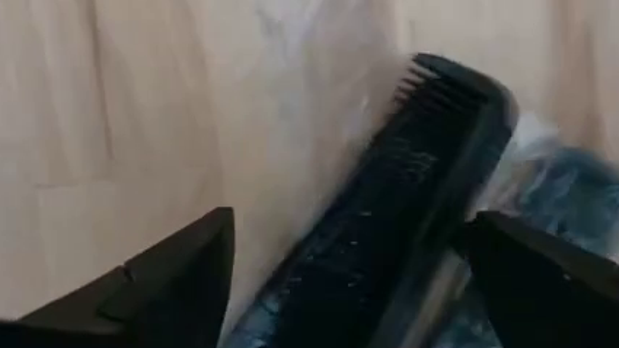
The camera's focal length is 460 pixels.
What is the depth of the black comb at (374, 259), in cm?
12.0
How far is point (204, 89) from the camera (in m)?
0.135
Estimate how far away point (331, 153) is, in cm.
13.3
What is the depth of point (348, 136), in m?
0.132
